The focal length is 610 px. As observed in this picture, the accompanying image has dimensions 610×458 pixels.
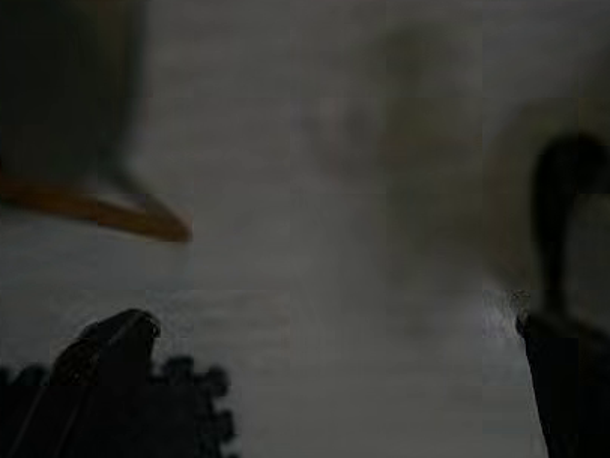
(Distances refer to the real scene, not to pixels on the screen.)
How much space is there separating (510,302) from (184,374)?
1.260 feet

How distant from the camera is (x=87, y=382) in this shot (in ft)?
0.260

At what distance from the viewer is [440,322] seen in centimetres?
64.9

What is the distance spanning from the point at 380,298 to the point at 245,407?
0.689 feet

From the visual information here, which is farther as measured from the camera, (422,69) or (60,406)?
(422,69)

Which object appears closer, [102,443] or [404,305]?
[102,443]

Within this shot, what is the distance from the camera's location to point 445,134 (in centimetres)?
63.9

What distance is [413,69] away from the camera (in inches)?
24.96

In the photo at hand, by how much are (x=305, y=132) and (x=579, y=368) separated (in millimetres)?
593

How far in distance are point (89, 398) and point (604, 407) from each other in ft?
0.226

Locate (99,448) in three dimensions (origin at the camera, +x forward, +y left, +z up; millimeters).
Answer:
(79, 27, -29)

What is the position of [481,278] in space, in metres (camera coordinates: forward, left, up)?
(0.635, -0.182, -0.051)

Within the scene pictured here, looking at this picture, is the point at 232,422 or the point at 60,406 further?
the point at 232,422

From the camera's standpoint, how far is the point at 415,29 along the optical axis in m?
0.634

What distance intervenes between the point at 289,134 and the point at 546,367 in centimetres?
58.9

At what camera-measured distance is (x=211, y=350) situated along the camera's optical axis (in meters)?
0.714

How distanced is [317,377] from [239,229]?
0.190 metres

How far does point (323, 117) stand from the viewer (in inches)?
26.11

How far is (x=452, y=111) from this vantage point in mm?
637

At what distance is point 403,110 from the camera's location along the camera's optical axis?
0.648 m

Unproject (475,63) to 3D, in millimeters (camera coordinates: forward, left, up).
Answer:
(631, -172, 166)
